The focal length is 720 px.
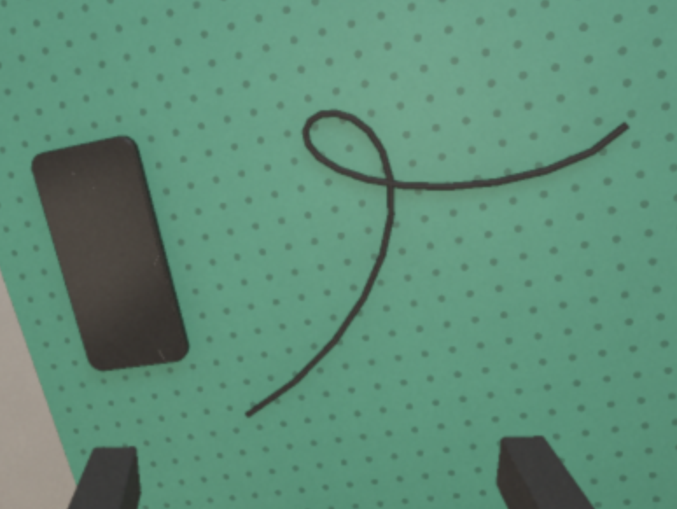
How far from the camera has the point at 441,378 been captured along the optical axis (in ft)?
1.441

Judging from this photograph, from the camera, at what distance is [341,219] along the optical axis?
420mm

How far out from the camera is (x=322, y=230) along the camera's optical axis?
16.64 inches

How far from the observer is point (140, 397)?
0.467 metres

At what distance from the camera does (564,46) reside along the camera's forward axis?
38.2cm

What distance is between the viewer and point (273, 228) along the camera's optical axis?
42.6cm

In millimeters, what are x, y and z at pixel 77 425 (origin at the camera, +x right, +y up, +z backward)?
(-178, -117, -479)

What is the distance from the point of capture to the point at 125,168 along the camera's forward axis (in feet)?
1.370

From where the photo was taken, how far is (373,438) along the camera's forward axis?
455mm

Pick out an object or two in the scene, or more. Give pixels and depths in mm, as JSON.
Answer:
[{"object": "phone", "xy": [111, 254], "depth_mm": 433}]

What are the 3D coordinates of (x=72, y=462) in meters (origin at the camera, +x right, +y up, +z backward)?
(-0.185, -0.145, -0.488)
